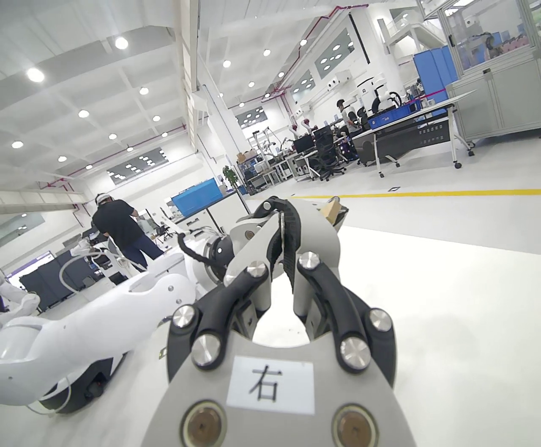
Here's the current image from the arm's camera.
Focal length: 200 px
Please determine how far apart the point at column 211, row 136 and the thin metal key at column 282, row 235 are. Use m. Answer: 7.17 m.
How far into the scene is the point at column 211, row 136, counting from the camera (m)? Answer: 6.59 m.
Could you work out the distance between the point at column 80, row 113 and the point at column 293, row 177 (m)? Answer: 5.36 m.
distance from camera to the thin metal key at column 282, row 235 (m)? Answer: 0.13 m.
